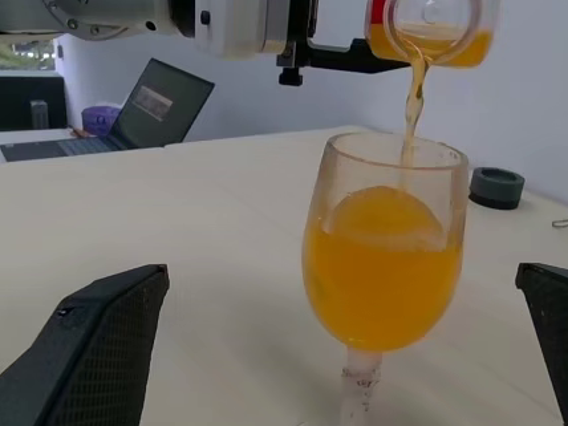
[request] What distance separates point 47,1 from point 218,339?
Options: 5 inches | 32 inches | 9 inches | 17 inches
[reply] 9 inches
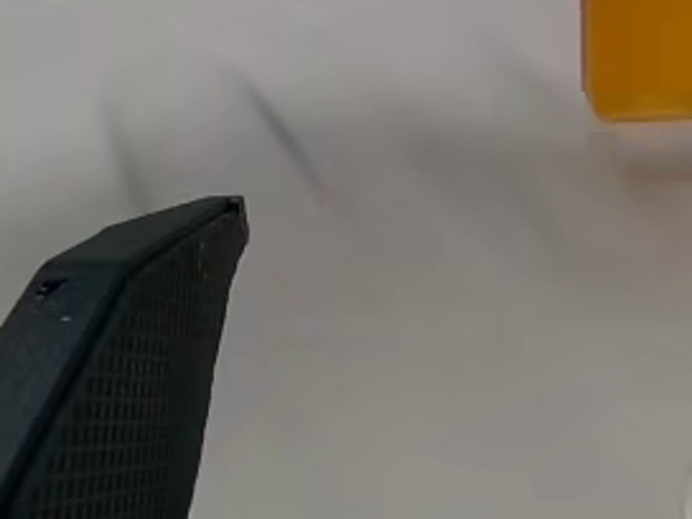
[request] What distance separates point 174,421 from point 382,263?
Options: 11 inches | 6 inches
[reply] 11 inches
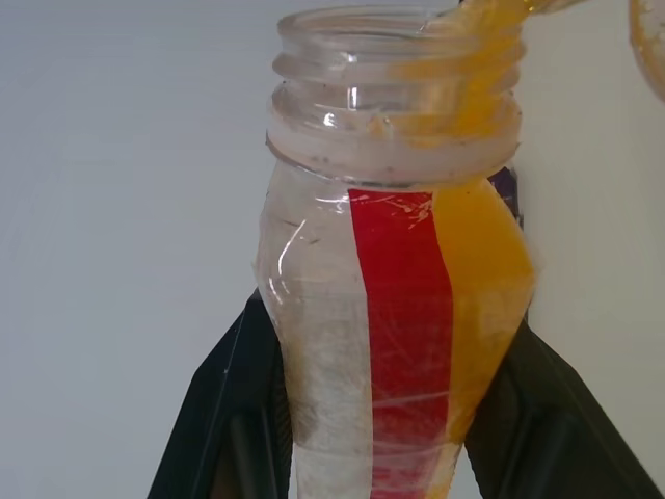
[request] What distance separates point 425,432 from point 302,358? Roughly is fine.
[reply] 1 inch.
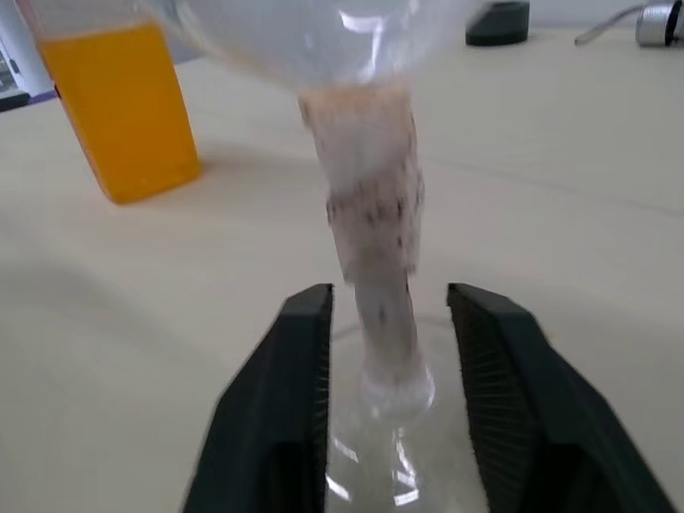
[request] What distance separates point 615,423 from point 217,439?
Options: 2 inches | 3 inches | 8 inches | 5 inches
[reply] 2 inches
